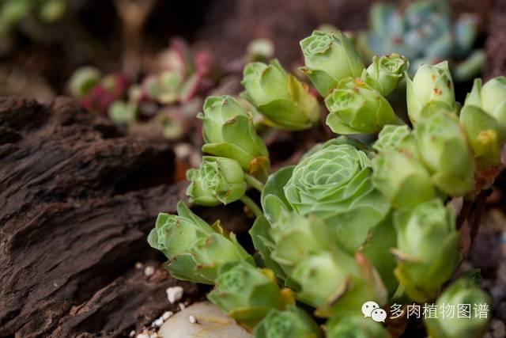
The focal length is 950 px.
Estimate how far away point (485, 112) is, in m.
0.367
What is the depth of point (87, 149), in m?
0.445
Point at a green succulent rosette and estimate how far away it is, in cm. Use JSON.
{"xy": [338, 190], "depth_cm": 37.1}
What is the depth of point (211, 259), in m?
0.377
